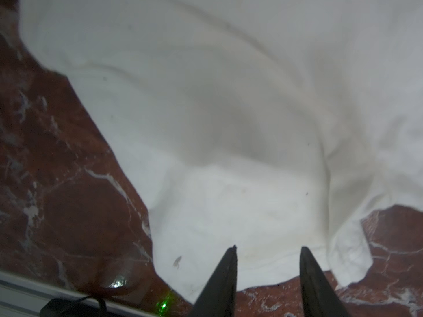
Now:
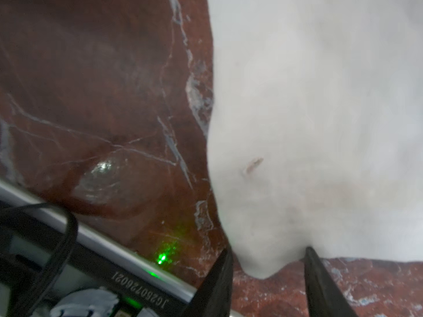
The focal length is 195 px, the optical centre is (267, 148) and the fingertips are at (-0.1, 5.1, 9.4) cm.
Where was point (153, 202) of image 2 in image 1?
[143, 281]
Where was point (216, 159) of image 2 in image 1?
[157, 260]
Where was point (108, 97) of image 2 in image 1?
[107, 238]
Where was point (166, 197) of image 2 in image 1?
[149, 277]
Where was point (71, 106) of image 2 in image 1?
[90, 246]
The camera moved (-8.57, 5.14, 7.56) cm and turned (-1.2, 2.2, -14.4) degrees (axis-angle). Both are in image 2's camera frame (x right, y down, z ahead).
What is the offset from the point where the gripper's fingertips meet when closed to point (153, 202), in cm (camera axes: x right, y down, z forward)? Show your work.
Same point in image 1: (143, 281)
Lens distortion: small
Corrected for the turn = (143, 281) rotated by (1.2, -2.2, 14.4) degrees = (104, 243)
Disparity in x = 104 - 153 = -49 px
Pixels from centre = 104 - 267 = -163 px
Depth = (focal length * move right - pixels from centre * move ahead) / disparity = (195 * (-8.57) - (-163) * 7.56) / (-49) = (-1671.15 - (-1232.28)) / (-49) = -438.87 / (-49) = 9.0 cm
Right of the camera ~ -5.3 cm
Down from the camera ~ 2.3 cm
From the fingertips = (right, down, depth) - fingertips = (-5.3, 2.3, 9.0) - (-0.1, 5.1, 9.4) = (-5.2, -2.8, -0.4) cm
Between the fingers? no
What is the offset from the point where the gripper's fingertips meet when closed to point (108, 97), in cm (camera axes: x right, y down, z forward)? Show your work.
Same point in image 1: (107, 238)
Lens distortion: small, but non-square pixels can throw off triangulation
Estimated depth ~ 8.3 cm
Right of the camera = (x - centre x) * depth / focal length = (108 - 267) * 8.3 / 195 = -6.8 cm
Down from the camera = (y - centre y) * depth / focal length = (97 - 148) * 8.3 / 195 = -2.2 cm
From the fingertips = (right, down, depth) - fingertips = (-6.8, -2.2, 8.3) - (-0.1, 5.1, 9.4) = (-6.7, -7.3, -1.1) cm
Between the fingers? no
